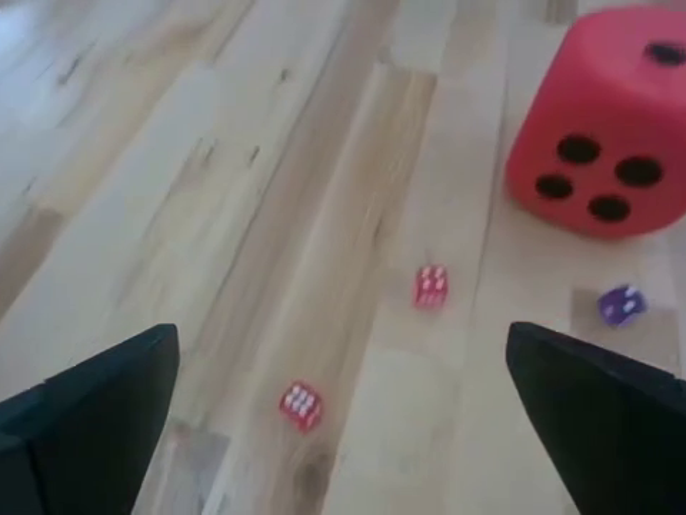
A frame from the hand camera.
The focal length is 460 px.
Ignoring left and right, is the tiny translucent red die @ column 299, row 405 up or down from the violet-blue die @ column 623, row 305 in the picture?
(a) up (b) down
Answer:
b
To get the tiny translucent red die @ column 299, row 405 over to the violet-blue die @ column 623, row 305, would it have to go right or left in the image?
(a) right (b) left
Answer:
a
